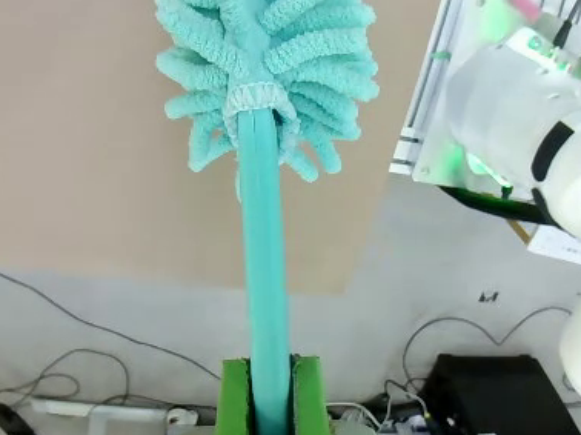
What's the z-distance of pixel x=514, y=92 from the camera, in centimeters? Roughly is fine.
53 centimeters.
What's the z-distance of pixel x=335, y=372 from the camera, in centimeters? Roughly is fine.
191 centimeters.
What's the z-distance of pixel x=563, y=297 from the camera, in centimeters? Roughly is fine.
192 centimeters.
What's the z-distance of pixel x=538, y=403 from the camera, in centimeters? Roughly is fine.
182 centimeters.
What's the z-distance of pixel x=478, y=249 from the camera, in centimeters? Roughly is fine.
173 centimeters.
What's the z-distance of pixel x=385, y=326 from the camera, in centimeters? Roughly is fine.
183 centimeters.
